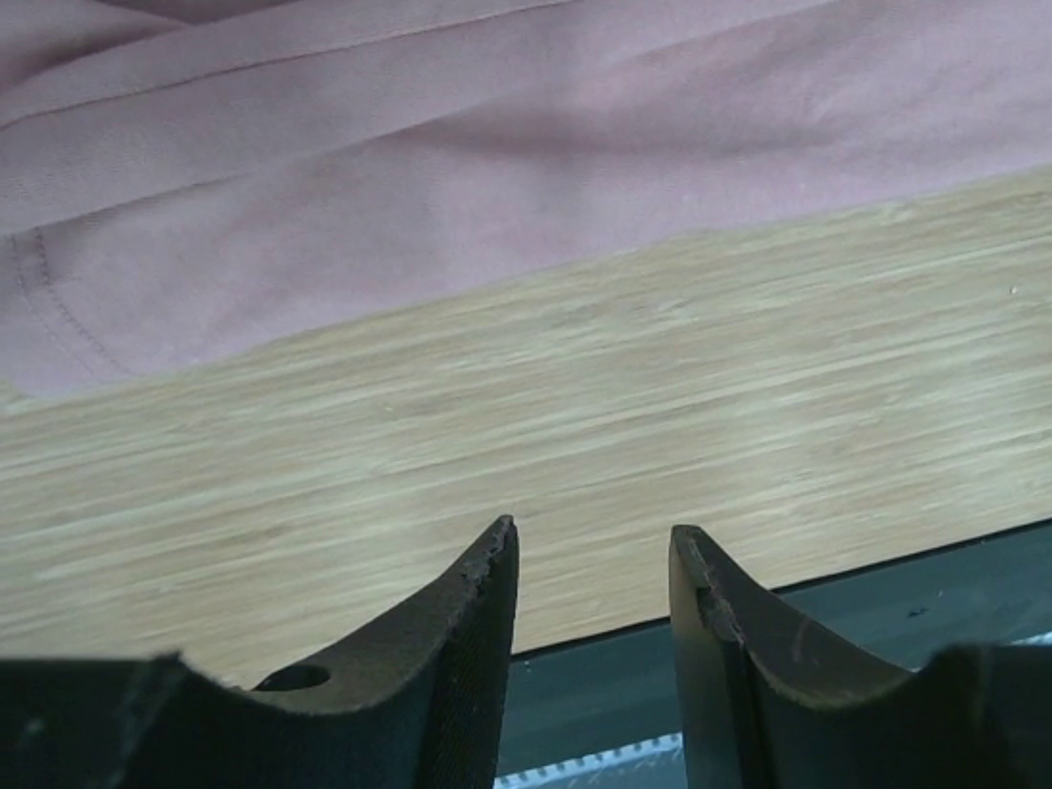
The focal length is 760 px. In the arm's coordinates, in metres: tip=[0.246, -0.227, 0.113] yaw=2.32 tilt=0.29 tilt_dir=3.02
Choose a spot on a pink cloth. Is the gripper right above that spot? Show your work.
Pink cloth: at (250, 159)
Where the gripper would land: (526, 286)
Gap right in the image ≈ -0.061 m
Gap up in the image ≈ 0.051 m
Image right, in the arm's axes = (cos(yaw), sin(yaw)) = (cos(2.32), sin(2.32)) = (-0.681, 0.732)
Image up, in the arm's axes = (-sin(yaw), cos(yaw)) = (-0.732, -0.681)
Move = gap right × image right + gap up × image up = -0.061 × (-0.681, 0.732) + 0.051 × (-0.732, -0.681) = (0.004, -0.079) m
Target = tip + move = (0.246, -0.227) + (0.004, -0.079) = (0.250, -0.306) m
Distance to move = √(0.004² + (-0.079)²) = 0.079 m
Lined up (within 0.02 m)? 0.079 ≥ 0.02, so no
